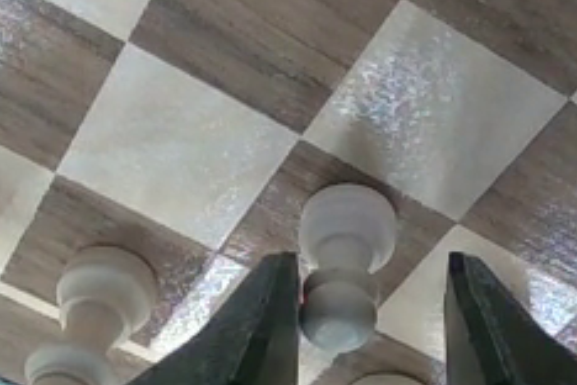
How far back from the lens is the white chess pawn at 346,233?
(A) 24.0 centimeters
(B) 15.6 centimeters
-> (B)
